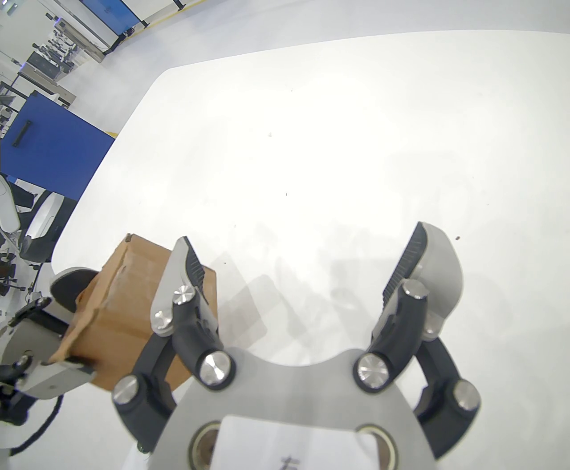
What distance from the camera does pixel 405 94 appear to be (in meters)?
0.236

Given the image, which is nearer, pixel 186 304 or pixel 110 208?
pixel 186 304

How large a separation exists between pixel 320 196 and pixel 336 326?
13.1 centimetres

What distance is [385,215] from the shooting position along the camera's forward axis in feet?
0.658

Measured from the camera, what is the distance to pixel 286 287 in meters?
0.216

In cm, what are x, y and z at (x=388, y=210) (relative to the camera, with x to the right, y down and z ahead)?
(9.1, -1.4, 20.1)

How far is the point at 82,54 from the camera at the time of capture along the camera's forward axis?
3726 mm

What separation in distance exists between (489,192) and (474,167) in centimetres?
2.6

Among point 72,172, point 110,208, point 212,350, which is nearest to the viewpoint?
point 212,350

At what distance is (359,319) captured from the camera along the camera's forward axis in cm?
18.0

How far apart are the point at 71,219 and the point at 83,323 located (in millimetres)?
596

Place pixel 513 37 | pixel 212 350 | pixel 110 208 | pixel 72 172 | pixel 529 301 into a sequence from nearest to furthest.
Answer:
pixel 212 350
pixel 529 301
pixel 513 37
pixel 110 208
pixel 72 172

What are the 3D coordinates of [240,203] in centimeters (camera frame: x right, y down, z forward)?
(-6.6, -3.0, 28.0)

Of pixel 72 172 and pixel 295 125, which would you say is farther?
pixel 72 172

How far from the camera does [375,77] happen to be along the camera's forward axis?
262 mm

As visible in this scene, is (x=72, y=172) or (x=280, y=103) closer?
(x=280, y=103)

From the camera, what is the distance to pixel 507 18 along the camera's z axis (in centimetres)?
92.9

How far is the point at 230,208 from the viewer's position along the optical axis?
0.285 meters

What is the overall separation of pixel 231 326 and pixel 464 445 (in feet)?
0.683

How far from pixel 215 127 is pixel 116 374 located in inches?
14.22

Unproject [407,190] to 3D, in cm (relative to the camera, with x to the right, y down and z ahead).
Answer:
(10.9, -3.3, 20.1)

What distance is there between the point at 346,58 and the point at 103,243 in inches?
21.00

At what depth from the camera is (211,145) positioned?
353 millimetres
